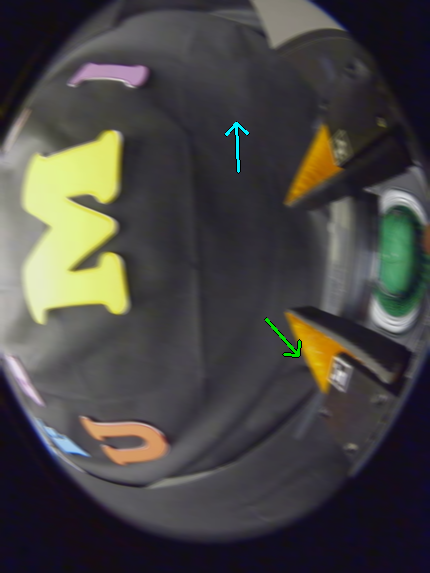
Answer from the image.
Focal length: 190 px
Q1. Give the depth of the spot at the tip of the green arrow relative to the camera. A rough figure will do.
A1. 82 cm

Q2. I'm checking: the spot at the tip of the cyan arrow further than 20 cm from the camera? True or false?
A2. true

